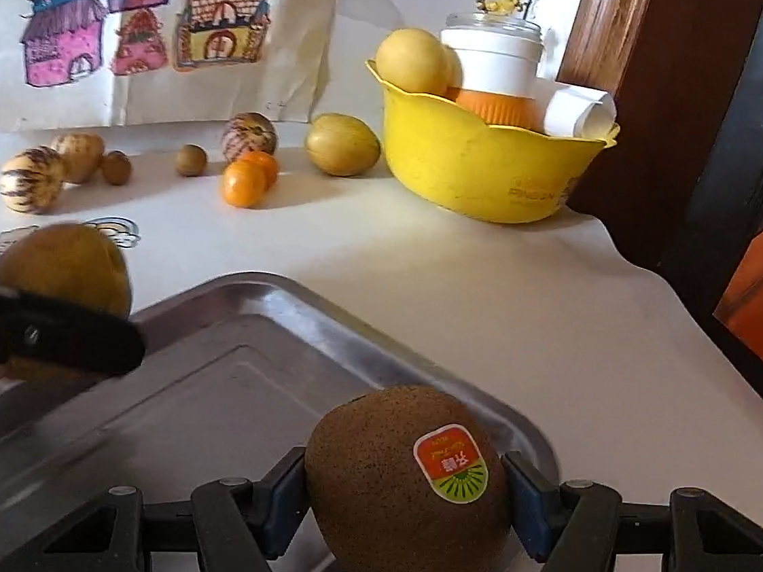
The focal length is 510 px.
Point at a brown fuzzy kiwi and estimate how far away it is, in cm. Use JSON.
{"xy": [405, 493], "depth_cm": 11.1}
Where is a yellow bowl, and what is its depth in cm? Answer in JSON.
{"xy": [489, 171], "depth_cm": 35.3}
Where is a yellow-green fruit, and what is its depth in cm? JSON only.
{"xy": [342, 143], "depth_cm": 40.1}
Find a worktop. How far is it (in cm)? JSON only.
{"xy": [470, 293], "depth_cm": 32.5}
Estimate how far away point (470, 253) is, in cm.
36.4
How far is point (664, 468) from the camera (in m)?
0.24
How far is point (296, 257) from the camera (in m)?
0.32
